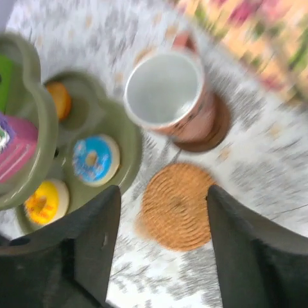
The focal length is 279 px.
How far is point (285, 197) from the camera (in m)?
0.298
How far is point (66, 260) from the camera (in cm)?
7.2
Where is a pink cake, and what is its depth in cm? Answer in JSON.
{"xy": [9, 151], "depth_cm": 25.2}
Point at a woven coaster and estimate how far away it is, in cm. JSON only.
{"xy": [176, 205], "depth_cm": 34.4}
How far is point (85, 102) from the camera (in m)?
0.436
